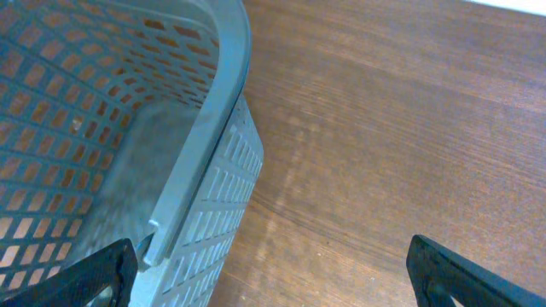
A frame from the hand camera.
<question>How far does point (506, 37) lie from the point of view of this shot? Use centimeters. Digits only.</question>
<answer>40.7</answer>
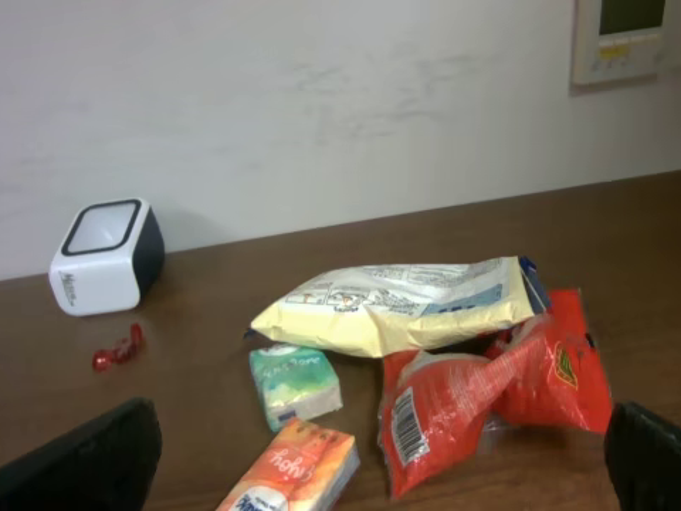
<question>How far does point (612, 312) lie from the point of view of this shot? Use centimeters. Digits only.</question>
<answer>38.2</answer>
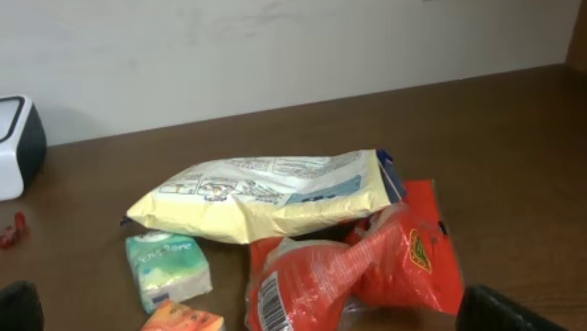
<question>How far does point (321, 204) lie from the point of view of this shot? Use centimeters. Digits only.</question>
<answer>33.0</answer>
